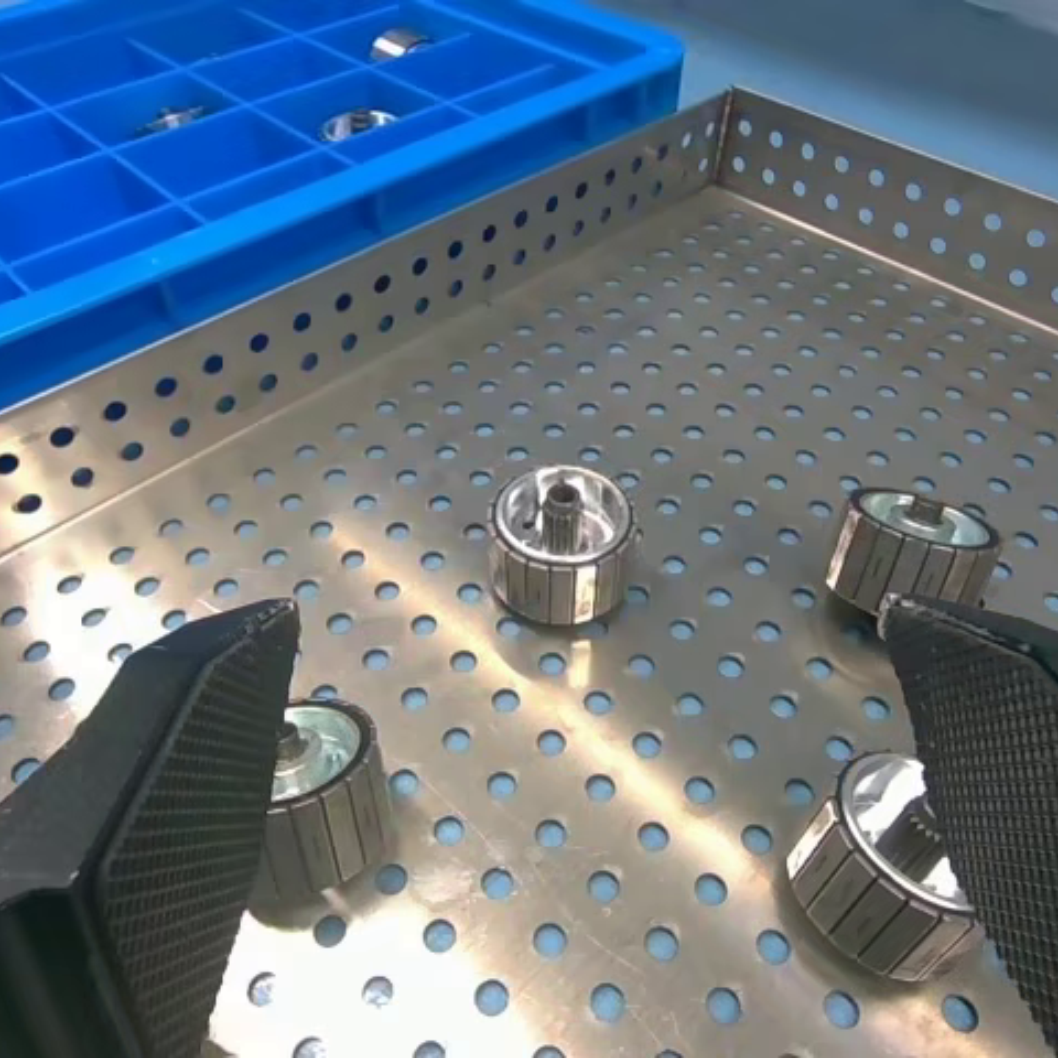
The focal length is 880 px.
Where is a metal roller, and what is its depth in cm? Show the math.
Location: (904, 541)
Endpoints: (839, 538), (987, 580)
Span in pixels = √((987 − 839)² + (580 − 538)²) = 154 px
Actual span ≈ 3.7 cm
Distance from the camera = focal length × actual span ÷ span in pixels = 880 × 3.7 ÷ 154 = 21.1 cm
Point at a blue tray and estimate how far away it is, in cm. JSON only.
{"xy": [3, 241], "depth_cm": 30.9}
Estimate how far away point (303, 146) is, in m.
0.35
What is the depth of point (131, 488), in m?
0.27
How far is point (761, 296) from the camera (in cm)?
34.6
